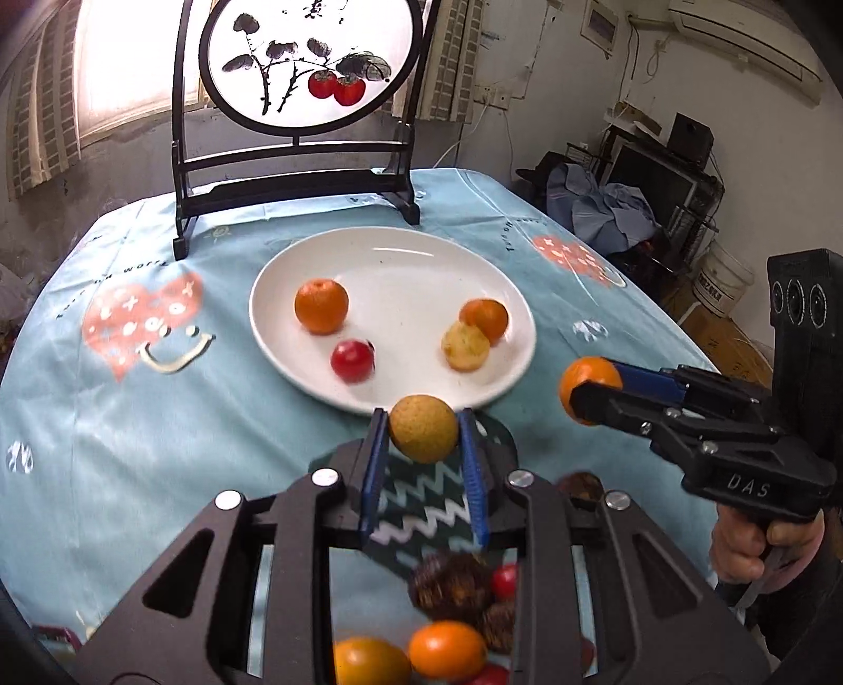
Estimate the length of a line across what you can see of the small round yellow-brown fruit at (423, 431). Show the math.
Real size ≈ 2.6 cm
Edge pixels: (423, 394), (423, 463)
Size in pixels = 463 - 394 = 69 px
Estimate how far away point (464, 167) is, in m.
1.16
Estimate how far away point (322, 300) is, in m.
0.25
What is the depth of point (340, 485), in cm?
7.6
